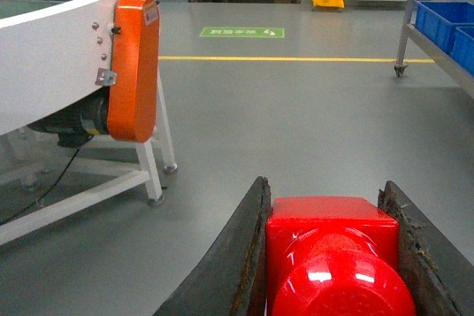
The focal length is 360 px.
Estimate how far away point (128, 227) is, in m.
1.364
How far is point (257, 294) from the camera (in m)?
0.078
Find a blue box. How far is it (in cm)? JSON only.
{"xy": [439, 18], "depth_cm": 198.2}
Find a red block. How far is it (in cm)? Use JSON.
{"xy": [331, 245], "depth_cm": 7.5}
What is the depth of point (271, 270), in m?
0.082
